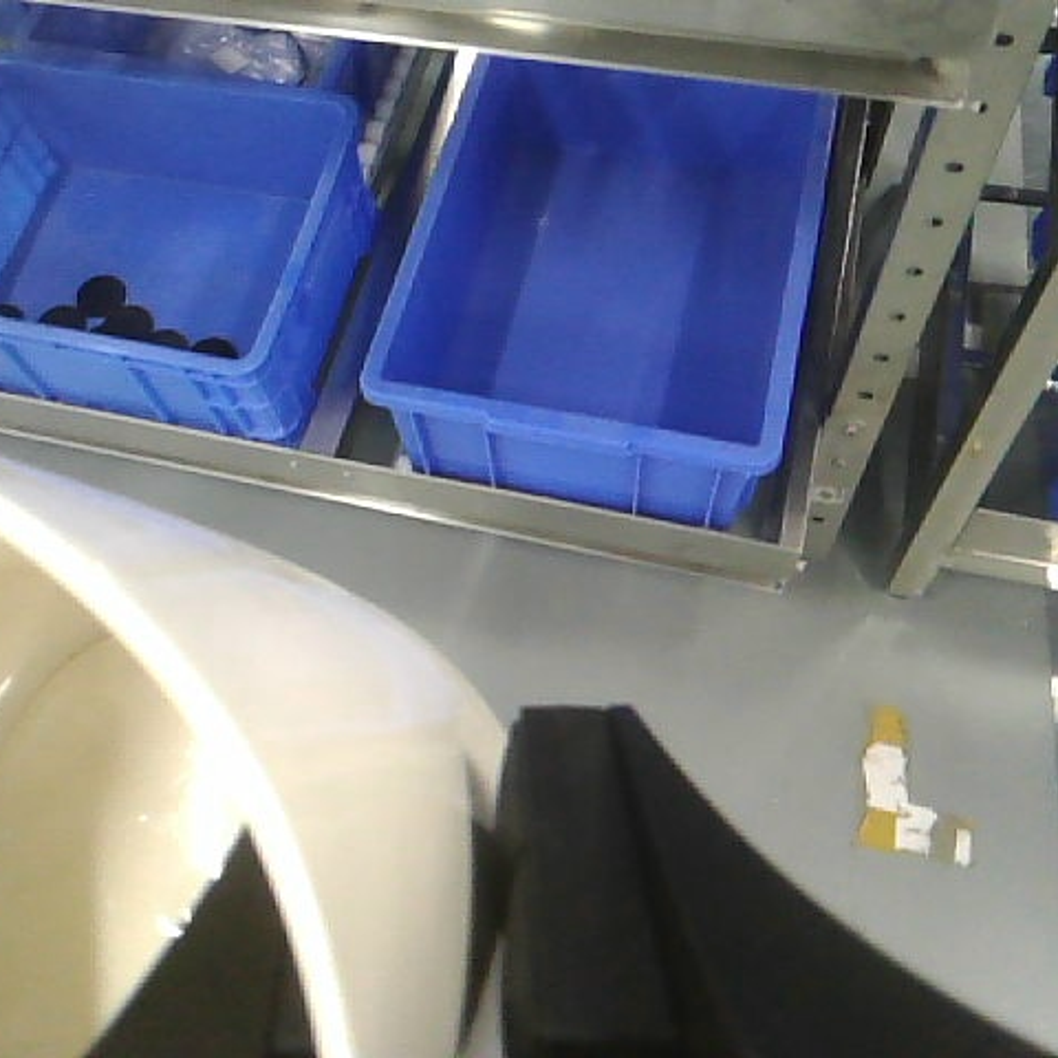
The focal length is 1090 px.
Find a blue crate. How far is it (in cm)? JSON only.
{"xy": [585, 342], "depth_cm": 112.3}
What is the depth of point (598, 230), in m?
1.185
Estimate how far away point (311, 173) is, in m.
1.181
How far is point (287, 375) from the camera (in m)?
1.062
